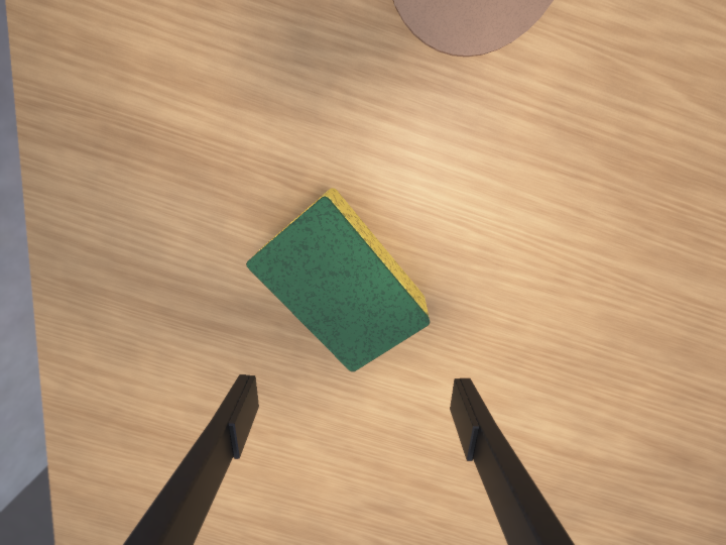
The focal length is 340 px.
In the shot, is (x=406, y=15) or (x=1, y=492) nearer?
(x=406, y=15)

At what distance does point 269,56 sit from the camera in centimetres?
19.3

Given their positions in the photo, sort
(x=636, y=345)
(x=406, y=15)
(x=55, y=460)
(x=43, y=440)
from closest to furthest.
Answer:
(x=406, y=15), (x=636, y=345), (x=55, y=460), (x=43, y=440)

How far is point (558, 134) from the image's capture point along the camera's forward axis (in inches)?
7.83

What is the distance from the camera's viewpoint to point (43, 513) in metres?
1.77

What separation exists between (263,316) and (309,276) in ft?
0.26

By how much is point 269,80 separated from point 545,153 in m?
0.17

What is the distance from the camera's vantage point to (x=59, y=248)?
9.88 inches

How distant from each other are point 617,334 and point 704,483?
0.19 meters

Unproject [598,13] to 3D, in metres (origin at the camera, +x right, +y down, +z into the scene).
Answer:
(0.122, -0.134, 0.176)

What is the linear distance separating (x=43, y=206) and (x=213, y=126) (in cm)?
14.1

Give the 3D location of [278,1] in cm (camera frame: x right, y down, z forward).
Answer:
(-4.5, -14.6, 18.3)

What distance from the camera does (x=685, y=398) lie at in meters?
0.26

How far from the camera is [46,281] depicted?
0.861ft

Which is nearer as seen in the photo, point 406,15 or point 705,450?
point 406,15

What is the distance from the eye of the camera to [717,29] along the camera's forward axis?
0.17 m

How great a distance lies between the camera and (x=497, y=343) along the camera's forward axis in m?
0.26
